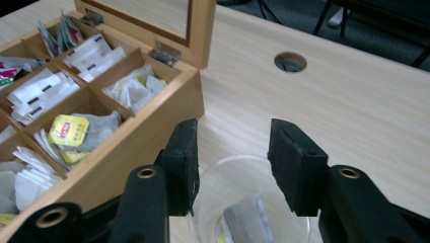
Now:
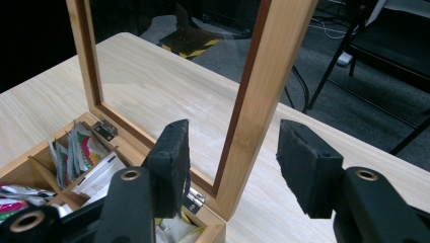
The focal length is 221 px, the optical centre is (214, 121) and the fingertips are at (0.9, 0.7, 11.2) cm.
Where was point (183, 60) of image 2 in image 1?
out of view
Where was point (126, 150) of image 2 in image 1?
[111, 31]
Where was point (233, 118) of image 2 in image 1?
out of view
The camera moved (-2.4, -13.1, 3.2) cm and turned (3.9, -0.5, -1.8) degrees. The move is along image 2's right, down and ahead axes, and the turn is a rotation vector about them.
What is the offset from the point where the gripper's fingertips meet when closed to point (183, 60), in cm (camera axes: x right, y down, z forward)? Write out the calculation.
Same point in image 1: out of view, so can't triangulate
Depth: about 16.6 cm
Right of the camera = (x - centre x) * depth / focal length = (183 - 214) * 16.6 / 221 = -2.3 cm
Down from the camera = (y - centre y) * depth / focal length = (60 - 121) * 16.6 / 221 = -4.6 cm
From the fingertips = (right, down, depth) - fingertips = (-2.3, -4.6, 16.6) - (0.9, 0.7, 11.2) = (-3.2, -5.3, 5.4) cm
Would the fingertips close on that exact spot? no
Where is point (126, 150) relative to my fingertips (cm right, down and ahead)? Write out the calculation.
Same point in image 1: (111, 31)
Lens distortion: small
With the camera's turn undone = (111, 31) rotated by (-3.9, 0.5, 1.8) degrees = (118, 45)
Disparity in y = 45 - 150 = -105 px
Pixels from centre = 45 - 121 = -76 px
Depth = (focal length * move down - pixels from centre * move ahead) / disparity = (221 * (-13.1) - (-76) * 3.2) / (-105) = (-2895.1 - (-243.2)) / (-105) = -2651.9 / (-105) = 25.3 cm
Right of the camera = (x - centre x) * depth / focal length = (126 - 214) * 25.3 / 221 = -10.1 cm
Down from the camera = (y - centre y) * depth / focal length = (150 - 121) * 25.3 / 221 = 3.3 cm
From the fingertips = (right, down, depth) - fingertips = (-10.1, 3.3, 25.3) - (0.9, 0.7, 11.2) = (-11.0, 2.6, 14.1) cm
Would the fingertips close on that exact spot? no
